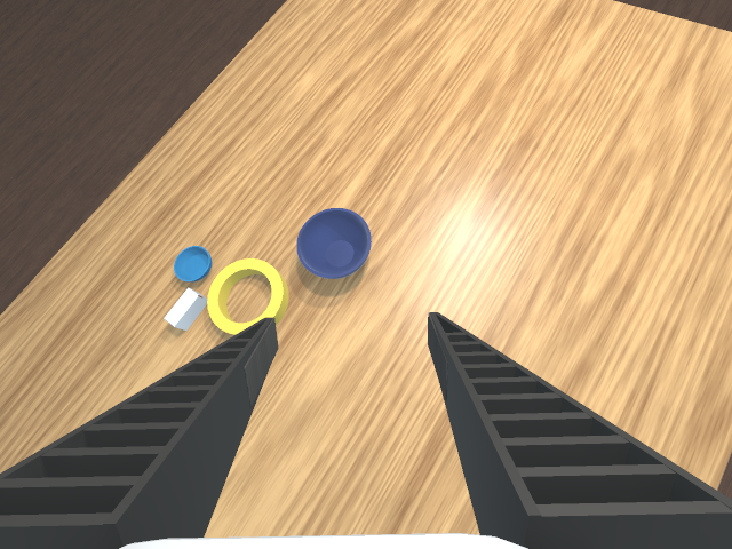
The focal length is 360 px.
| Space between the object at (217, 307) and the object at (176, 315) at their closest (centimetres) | 1 centimetre |
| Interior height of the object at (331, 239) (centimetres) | 4 centimetres |
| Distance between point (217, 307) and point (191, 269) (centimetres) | 9 centimetres |
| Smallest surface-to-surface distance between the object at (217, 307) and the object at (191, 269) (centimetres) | 2 centimetres |
